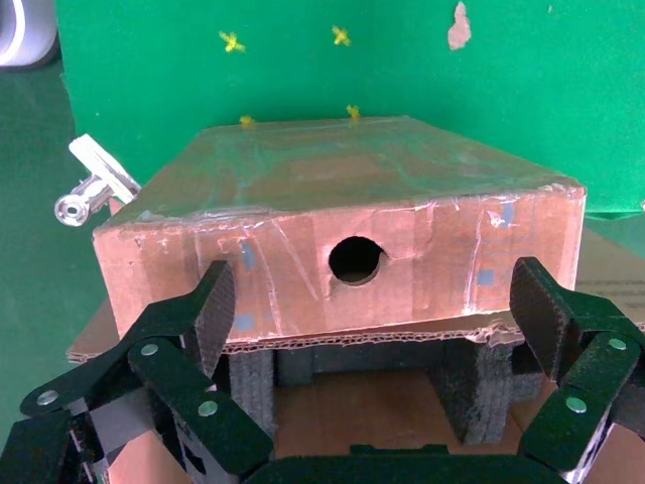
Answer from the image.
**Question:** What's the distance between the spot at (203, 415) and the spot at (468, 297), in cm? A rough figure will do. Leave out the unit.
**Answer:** 12

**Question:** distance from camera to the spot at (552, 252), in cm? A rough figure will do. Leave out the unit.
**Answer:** 16

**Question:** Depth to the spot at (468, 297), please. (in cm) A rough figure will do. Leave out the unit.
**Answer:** 17

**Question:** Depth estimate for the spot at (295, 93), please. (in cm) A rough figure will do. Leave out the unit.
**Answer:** 35

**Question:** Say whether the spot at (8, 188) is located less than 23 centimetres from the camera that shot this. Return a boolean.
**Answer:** False

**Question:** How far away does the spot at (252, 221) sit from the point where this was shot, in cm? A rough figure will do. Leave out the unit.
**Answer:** 14

